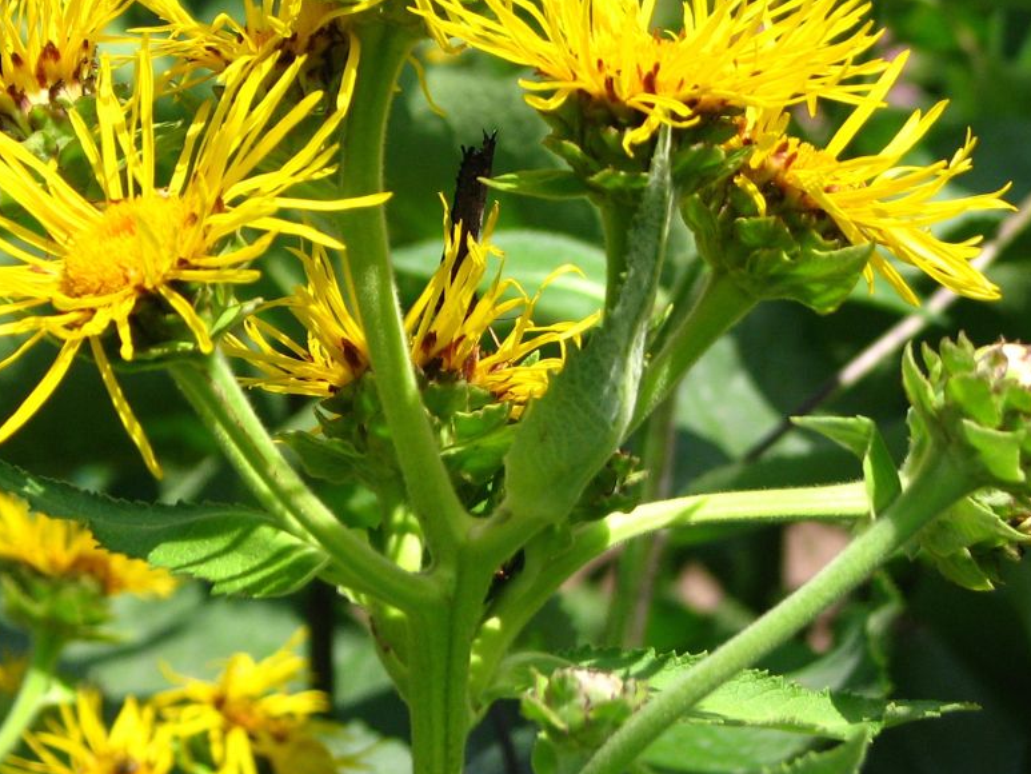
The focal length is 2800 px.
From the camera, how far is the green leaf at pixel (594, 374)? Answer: 0.388 meters, roughly.
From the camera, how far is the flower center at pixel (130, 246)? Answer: 0.397 meters, roughly.
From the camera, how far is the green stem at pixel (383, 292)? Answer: 0.411 meters, roughly.
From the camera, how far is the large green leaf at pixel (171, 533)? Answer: 0.414 meters, roughly.
